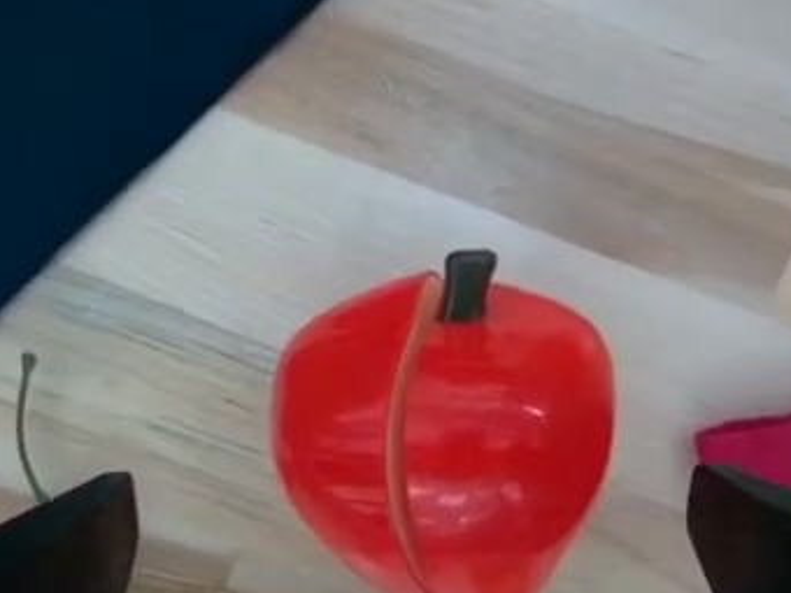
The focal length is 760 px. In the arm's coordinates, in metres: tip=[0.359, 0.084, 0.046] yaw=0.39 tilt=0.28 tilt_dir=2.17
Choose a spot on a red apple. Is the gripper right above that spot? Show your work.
Red apple: at (443, 454)
Going straight down, the gripper lands at: (409, 498)
Offset right in the picture ≈ 0.005 m
Offset up in the picture ≈ 0.007 m
Picture right, in the arm's axes = (cos(yaw), sin(yaw)) = (cos(0.39), sin(0.39)) = (0.925, 0.380)
Picture up, in the arm's axes = (-sin(yaw), cos(yaw)) = (-0.380, 0.925)
Move = offset right * picture right + offset up * picture up = 0.005 * (0.925, 0.380) + 0.007 * (-0.380, 0.925) = (0.002, 0.008) m
Target = tip + move = (0.359, 0.084) + (0.002, 0.008) = (0.361, 0.092) m
Distance to move = sqrt(0.002^2 + 0.008^2) = 0.008 m
Lined up (within 0.02 m)? 0.008 < 0.02, so yes
